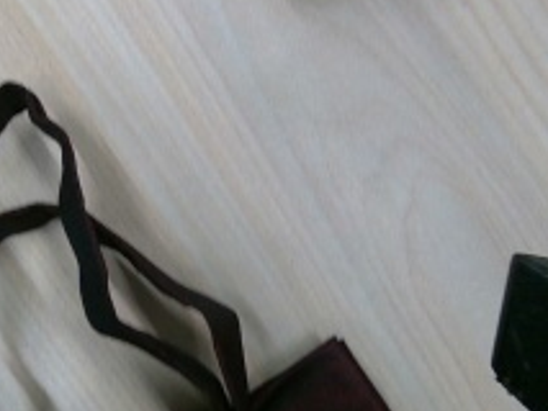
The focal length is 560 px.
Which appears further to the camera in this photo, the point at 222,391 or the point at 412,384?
the point at 412,384

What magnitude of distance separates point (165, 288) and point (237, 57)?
6.8cm

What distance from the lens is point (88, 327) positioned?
147 mm

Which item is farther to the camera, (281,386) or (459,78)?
(459,78)

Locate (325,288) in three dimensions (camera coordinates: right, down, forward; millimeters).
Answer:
(14, 24, 163)

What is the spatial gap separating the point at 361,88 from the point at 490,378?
0.094 meters

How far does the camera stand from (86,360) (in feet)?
0.480

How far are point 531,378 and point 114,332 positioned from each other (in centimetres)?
10.0

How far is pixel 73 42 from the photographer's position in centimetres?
15.1

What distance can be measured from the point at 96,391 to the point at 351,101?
0.359 ft

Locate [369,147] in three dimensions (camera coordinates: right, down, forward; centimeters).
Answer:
(2.7, -1.6, 16.9)

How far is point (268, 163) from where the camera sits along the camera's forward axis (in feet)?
0.530

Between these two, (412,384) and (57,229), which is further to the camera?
(412,384)

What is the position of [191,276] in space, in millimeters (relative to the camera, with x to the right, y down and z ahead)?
(-23, 20, 154)

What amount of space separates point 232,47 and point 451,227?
82 millimetres

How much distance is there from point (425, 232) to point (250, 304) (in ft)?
0.183

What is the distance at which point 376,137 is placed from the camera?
16.9 cm

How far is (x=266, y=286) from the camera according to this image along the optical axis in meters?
0.159

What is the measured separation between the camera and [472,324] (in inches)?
6.82

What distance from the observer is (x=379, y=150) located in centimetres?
16.9

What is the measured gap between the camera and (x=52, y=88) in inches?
5.85
